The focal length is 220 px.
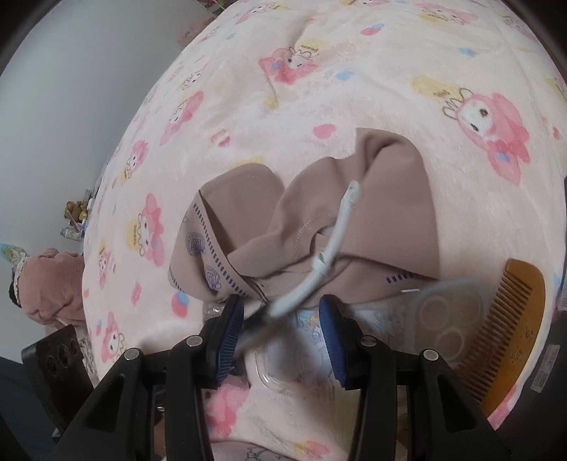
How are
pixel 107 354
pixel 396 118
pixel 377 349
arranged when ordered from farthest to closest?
1. pixel 107 354
2. pixel 396 118
3. pixel 377 349

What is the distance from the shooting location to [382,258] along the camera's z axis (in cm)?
9.2

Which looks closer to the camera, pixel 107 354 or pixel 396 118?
pixel 396 118

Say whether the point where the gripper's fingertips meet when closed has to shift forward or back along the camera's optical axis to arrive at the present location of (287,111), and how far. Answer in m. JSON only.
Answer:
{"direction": "forward", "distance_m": 0.040}

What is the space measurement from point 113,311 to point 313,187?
0.347m

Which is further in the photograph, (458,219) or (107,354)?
(107,354)

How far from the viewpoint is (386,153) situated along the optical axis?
0.322ft

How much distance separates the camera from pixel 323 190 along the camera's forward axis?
4.73 inches

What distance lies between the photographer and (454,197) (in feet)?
0.294

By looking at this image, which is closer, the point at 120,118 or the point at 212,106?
the point at 212,106

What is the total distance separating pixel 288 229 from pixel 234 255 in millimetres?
35

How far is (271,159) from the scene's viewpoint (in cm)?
15.6

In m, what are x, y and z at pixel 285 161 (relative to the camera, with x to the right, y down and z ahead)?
(0.003, -0.058, 0.148)

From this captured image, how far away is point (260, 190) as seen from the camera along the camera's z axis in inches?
5.39

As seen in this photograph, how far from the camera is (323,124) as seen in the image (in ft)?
0.470

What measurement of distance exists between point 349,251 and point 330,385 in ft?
0.272

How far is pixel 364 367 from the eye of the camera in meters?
0.064

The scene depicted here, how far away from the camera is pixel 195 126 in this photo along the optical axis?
20.9cm

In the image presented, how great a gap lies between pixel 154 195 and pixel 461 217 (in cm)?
28.9

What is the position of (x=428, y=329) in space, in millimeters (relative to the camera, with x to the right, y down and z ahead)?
(77, 45, 87)

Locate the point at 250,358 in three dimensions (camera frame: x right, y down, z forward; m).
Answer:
(-0.022, 0.084, 0.142)

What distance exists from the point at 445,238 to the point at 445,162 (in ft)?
0.150

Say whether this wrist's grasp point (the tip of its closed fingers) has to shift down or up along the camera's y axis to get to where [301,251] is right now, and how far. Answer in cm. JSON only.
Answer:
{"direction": "up", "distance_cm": 3.2}

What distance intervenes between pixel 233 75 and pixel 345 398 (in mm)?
318

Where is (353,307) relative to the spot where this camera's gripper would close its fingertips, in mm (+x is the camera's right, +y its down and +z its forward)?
(40, 0, -15)

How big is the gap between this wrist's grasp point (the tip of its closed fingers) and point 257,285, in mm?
19

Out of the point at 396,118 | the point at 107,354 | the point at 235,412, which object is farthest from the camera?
the point at 107,354
